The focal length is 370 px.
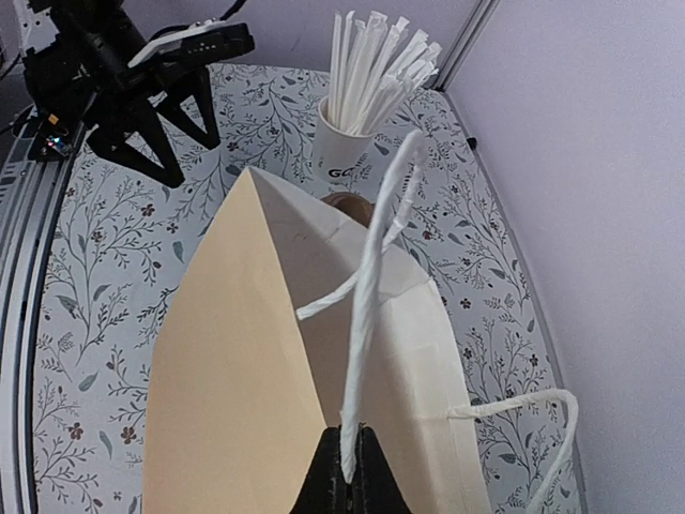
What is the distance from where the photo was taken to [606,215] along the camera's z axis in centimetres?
43.0

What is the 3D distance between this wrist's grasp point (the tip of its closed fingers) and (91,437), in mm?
358

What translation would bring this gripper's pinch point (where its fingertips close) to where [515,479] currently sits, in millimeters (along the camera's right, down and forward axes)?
(228, 248, 294)

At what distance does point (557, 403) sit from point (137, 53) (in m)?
0.668

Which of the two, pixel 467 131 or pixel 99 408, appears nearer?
pixel 99 408

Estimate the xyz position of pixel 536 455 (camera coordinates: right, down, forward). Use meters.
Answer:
(0.271, 0.283, 0.410)

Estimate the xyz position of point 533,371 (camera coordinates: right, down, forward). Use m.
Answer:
(0.283, 0.174, 0.476)

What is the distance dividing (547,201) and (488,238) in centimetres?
12.1

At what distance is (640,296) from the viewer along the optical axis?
375 millimetres

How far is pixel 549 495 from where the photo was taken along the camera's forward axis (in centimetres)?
38.4

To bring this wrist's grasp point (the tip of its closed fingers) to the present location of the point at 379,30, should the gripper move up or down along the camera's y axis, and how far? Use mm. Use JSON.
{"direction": "up", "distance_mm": 324}

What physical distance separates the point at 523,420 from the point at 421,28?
759mm

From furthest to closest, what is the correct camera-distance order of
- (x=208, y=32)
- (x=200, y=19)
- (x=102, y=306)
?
(x=200, y=19), (x=102, y=306), (x=208, y=32)

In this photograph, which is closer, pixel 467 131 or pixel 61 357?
pixel 61 357

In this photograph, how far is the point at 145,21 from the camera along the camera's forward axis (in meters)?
0.535

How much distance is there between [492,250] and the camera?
564mm

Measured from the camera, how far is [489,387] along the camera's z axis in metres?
0.445

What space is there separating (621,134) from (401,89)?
32.6 cm

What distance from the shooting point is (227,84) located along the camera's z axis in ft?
1.912

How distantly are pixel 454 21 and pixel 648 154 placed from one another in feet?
1.659

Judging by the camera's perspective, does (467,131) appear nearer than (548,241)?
No

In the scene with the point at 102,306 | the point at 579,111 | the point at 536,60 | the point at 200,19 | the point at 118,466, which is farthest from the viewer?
the point at 200,19

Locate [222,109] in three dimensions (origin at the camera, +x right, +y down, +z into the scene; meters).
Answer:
(-0.202, -0.239, 0.549)

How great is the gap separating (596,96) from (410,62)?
30.3 centimetres

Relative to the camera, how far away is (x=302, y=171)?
530 mm

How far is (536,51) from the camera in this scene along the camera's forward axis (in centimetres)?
51.8

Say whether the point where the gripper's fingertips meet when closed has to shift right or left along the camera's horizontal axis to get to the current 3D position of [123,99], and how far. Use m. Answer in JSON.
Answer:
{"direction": "left", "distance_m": 0.169}
